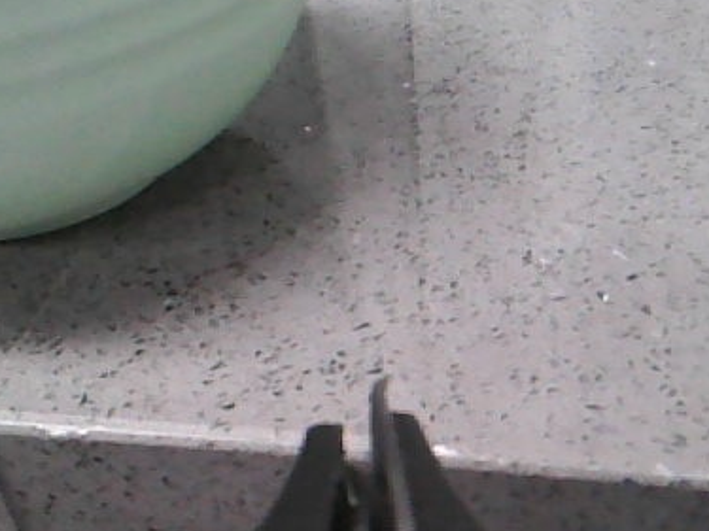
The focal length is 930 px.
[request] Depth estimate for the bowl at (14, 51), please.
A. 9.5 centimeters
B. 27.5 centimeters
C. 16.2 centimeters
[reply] C. 16.2 centimeters
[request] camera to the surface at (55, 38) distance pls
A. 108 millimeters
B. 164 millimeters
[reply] B. 164 millimeters
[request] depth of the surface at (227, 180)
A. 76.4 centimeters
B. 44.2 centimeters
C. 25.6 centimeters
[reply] C. 25.6 centimeters
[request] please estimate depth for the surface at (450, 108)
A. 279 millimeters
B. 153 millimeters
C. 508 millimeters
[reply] A. 279 millimeters
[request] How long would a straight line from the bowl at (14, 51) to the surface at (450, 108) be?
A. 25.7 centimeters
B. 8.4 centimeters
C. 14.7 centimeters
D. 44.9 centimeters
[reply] C. 14.7 centimeters
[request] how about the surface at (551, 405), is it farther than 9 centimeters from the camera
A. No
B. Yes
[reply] B. Yes
